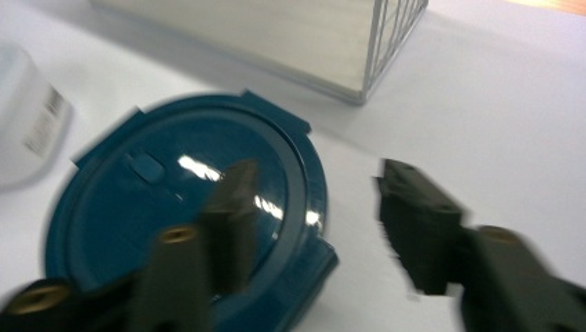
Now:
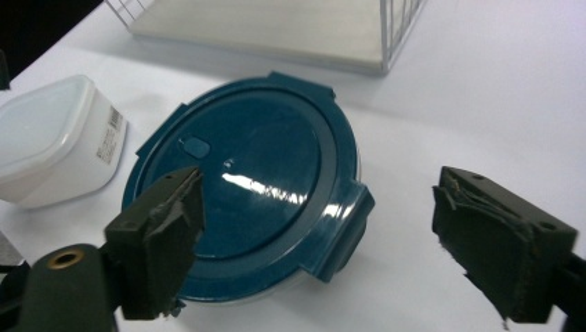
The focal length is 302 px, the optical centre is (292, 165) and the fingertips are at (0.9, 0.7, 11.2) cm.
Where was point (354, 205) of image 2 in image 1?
[318, 268]
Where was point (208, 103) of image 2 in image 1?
[168, 113]
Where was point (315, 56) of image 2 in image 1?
[293, 70]
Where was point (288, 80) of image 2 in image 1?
[262, 105]
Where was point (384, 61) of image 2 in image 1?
[364, 91]
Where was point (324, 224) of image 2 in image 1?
[283, 286]
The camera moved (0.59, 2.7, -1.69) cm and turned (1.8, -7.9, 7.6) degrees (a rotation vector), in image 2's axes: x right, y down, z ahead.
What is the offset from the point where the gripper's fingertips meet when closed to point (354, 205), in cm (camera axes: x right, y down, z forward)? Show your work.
Same point in image 1: (318, 268)
Lens distortion: small
With the camera's turn undone = (318, 268) rotated by (-1.8, 7.9, -7.6) degrees = (376, 274)
Shift in y = 274 − 205 = 69 px
Pixels from centre = 274 − 165 = 109 px
Depth = (focal length × move down − pixels from centre × move ahead) / shift = (302 × 2.7 − 109 × (-1.69)) / 69 = (815.4 − (-184.21)) / 69 = 999.61 / 69 = 14.5 cm
Right of the camera = (x − centre x) × depth / focal length = (354 − 292) × 14.5 / 302 = 3.0 cm
Down from the camera = (y − centre y) × depth / focal length = (205 − 165) × 14.5 / 302 = 1.9 cm
Offset = (right, down, depth) − fingertips = (3.0, 1.9, 14.5) − (0.9, 0.7, 11.2) = (2.1, 1.2, 3.3) cm
Is that point where the fingertips would close? no
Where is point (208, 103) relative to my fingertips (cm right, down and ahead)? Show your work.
Same point in image 1: (168, 113)
Lens distortion: small
With the camera's turn undone = (168, 113) rotated by (-1.8, 7.9, -7.6) degrees = (210, 138)
Shift in y = 138 − 103 = 35 px
Pixels from centre = 138 − 165 = -27 px
Depth = (focal length × move down − pixels from centre × move ahead) / shift = (302 × 2.7 − (-27) × (-1.69)) / 35 = (815.4 − 45.63) / 35 = 769.77 / 35 = 22.0 cm
Right of the camera = (x − centre x) × depth / focal length = (208 − 292) × 22.0 / 302 = -6.1 cm
Down from the camera = (y − centre y) × depth / focal length = (103 − 165) × 22.0 / 302 = -4.5 cm
Offset = (right, down, depth) − fingertips = (-6.1, -4.5, 22.0) − (0.9, 0.7, 11.2) = (-7.0, -5.2, 10.8) cm
Is that point where the fingertips would close? no
